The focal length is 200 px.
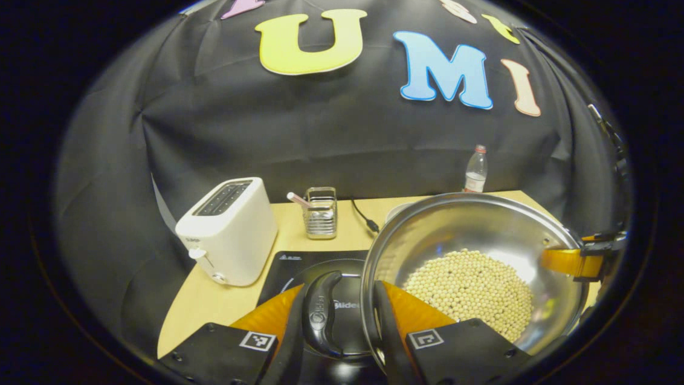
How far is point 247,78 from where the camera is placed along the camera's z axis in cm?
41.5

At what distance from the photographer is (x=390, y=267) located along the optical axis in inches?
7.14

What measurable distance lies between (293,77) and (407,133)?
0.389m

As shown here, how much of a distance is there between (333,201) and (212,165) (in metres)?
0.443

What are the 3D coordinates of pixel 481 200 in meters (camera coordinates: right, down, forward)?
(0.187, 0.010, 0.210)

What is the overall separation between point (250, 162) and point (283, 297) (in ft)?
1.813

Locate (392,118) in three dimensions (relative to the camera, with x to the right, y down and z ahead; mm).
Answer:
(152, -253, 529)

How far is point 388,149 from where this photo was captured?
1.873 feet

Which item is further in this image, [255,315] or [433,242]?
[433,242]

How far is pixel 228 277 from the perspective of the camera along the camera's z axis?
0.999 feet

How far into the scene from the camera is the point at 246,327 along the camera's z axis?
0.067 m

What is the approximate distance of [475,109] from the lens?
471mm

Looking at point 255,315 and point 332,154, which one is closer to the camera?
point 255,315

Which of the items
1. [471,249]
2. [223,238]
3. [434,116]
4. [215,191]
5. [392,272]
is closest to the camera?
[392,272]

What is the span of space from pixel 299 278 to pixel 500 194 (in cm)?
79.0

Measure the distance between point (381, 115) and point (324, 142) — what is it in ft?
0.641

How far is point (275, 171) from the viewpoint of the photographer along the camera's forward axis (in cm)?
59.1

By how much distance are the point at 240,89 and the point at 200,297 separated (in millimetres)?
627

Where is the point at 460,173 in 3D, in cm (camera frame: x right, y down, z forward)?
(42.4, -8.3, 59.8)

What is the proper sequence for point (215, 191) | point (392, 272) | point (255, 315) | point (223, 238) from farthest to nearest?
point (215, 191) > point (223, 238) > point (392, 272) > point (255, 315)

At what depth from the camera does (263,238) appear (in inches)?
16.00

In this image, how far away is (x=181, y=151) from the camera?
1.630ft

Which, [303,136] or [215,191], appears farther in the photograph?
[303,136]
